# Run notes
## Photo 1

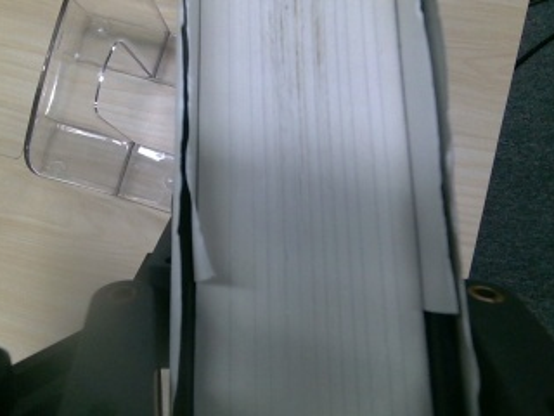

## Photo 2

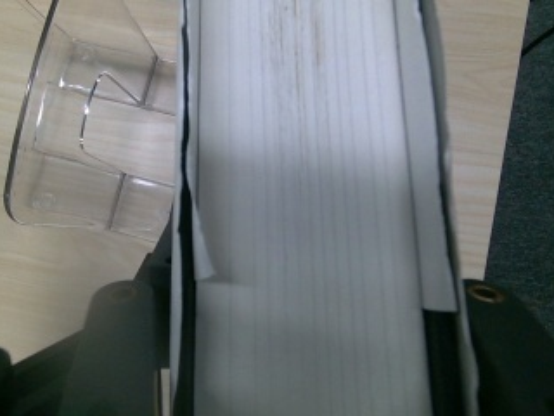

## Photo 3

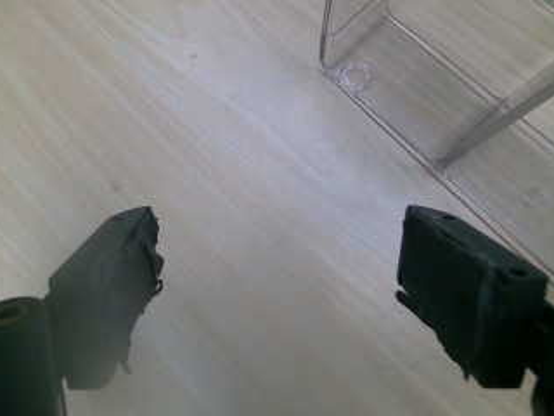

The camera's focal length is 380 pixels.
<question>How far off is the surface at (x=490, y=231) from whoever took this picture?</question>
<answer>18.6 cm</answer>
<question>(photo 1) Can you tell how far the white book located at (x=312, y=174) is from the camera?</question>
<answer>7.2 cm</answer>
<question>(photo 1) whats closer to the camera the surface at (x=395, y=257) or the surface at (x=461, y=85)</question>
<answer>the surface at (x=395, y=257)</answer>
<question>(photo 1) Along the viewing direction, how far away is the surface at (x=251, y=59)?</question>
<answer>7.4 cm</answer>
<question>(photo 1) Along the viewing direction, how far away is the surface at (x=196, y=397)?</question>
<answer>6.7 cm</answer>
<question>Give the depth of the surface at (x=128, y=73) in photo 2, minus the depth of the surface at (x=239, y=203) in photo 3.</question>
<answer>9.8 cm</answer>
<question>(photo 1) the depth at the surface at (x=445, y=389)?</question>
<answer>6.5 cm</answer>
